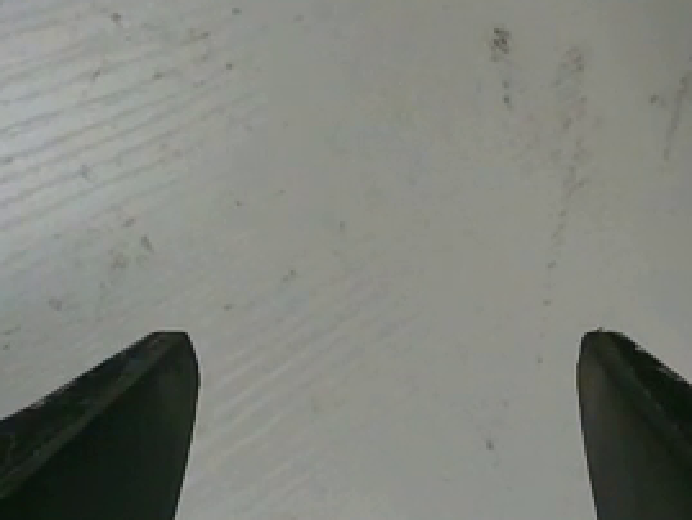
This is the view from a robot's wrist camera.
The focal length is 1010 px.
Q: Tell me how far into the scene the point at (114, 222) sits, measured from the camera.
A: 21.3 cm.
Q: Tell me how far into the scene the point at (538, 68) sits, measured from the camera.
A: 29.9 cm.
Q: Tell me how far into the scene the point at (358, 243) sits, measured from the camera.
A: 24.8 cm.
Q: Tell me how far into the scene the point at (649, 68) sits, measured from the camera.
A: 33.0 cm.
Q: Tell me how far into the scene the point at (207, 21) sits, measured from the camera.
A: 23.6 cm.
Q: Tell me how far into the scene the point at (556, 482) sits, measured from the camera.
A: 26.8 cm.
